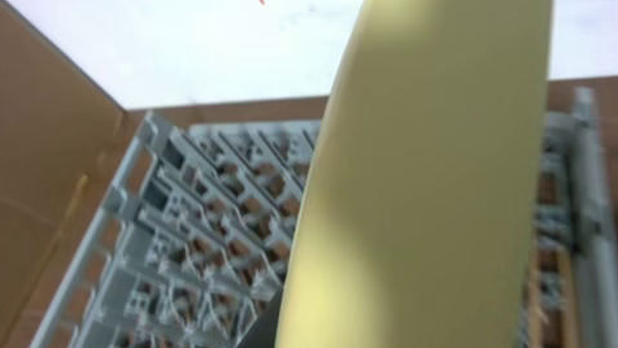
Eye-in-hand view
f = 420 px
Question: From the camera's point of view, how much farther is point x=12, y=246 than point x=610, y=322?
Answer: About 30.9 centimeters

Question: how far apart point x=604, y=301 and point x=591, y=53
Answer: About 29.2 centimeters

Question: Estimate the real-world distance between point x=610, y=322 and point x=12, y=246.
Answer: About 66.4 centimeters

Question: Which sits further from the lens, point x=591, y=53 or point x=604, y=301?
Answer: Point x=591, y=53

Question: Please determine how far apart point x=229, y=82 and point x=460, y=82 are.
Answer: About 57.3 centimeters

